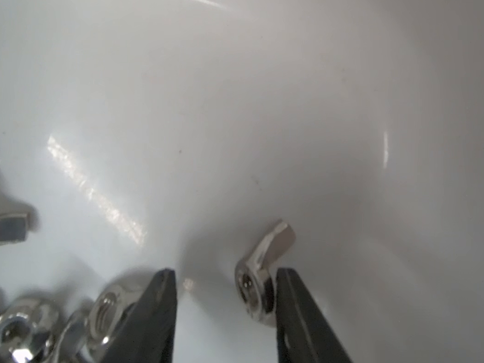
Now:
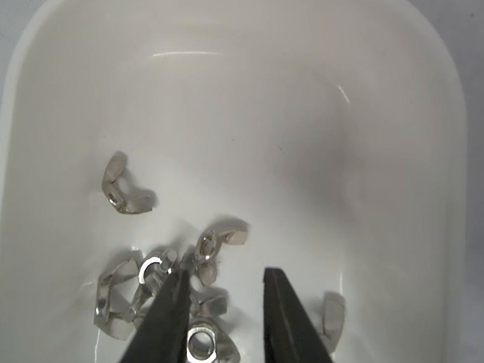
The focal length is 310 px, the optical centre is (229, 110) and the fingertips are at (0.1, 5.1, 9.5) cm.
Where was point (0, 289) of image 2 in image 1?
out of view
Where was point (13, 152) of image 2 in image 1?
out of view
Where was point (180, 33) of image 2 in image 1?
out of view
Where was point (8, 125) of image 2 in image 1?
out of view
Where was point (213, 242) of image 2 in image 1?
[119, 309]
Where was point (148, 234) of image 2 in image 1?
[16, 273]
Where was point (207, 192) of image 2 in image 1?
[126, 224]
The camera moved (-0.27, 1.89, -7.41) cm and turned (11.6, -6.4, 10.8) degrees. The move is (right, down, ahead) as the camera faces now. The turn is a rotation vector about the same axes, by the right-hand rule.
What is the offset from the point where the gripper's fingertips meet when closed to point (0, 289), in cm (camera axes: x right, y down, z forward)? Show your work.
Same point in image 1: out of view, so can't triangulate
Depth ≈ 11.7 cm
Right of the camera ≈ -8.6 cm
Down from the camera ≈ 6.3 cm
From the fingertips = (right, down, depth) - fingertips = (-8.6, 6.3, 11.7) - (0.1, 5.1, 9.5) = (-8.7, 1.2, 2.2) cm
Would closing now pinch that exact spot? no
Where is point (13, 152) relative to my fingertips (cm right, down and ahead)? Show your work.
Same point in image 1: out of view, so can't triangulate
Depth ≈ 11.8 cm
Right of the camera = (x - centre x) · depth / focal length = (13 - 229) · 11.8 / 310 = -8.2 cm
Down from the camera = (y - centre y) · depth / focal length = (152 - 110) · 11.8 / 310 = 1.6 cm
From the fingertips = (right, down, depth) - fingertips = (-8.2, 1.6, 11.8) - (0.1, 5.1, 9.5) = (-8.3, -3.5, 2.3) cm
Would closing now pinch that exact spot? no
